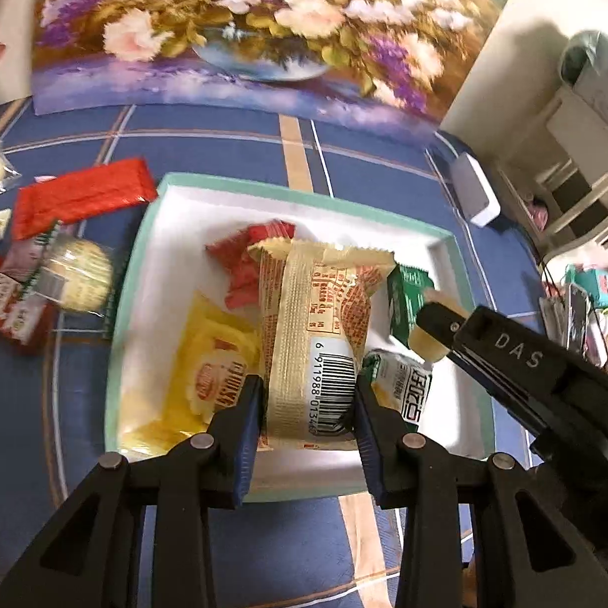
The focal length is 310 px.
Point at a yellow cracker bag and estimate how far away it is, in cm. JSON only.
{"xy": [317, 290], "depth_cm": 10.8}
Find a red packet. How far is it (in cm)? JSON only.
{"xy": [79, 196], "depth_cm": 17.1}
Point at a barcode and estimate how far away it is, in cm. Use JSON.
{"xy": [336, 391], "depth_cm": 10.2}
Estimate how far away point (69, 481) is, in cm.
13.2
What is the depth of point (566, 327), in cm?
32.4
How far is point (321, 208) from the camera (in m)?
0.263
